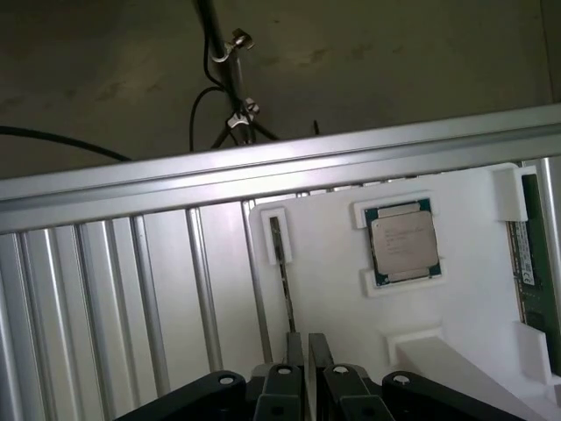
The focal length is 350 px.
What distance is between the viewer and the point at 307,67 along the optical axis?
1.11 m

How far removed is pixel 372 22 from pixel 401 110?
0.31m

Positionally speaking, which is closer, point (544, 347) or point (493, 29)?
point (544, 347)

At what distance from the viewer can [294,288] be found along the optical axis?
23.9 centimetres

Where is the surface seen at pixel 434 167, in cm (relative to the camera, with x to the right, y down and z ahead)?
(11.1, -3.4, 24.8)

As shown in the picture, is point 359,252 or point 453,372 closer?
point 453,372

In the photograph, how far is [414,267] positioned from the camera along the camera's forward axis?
0.748 ft

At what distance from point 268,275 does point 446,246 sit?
127 millimetres

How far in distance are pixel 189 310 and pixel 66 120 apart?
43.34 inches

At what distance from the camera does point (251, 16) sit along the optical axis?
3.644ft

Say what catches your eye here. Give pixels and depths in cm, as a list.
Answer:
- square silver-topped processor (403, 242): 22.7 cm
- white plastic tray (334, 289): 23.9 cm
- long green ram stick (529, 255): 22.6 cm

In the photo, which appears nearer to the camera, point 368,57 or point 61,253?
point 61,253

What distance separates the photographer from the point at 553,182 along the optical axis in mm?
252

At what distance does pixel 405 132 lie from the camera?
9.80 inches

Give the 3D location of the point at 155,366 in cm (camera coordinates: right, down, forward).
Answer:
(-8.9, 10.8, 24.4)

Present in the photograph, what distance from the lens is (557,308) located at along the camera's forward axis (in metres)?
0.22

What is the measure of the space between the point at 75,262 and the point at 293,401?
0.698 feet

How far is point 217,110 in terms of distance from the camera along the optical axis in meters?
1.09
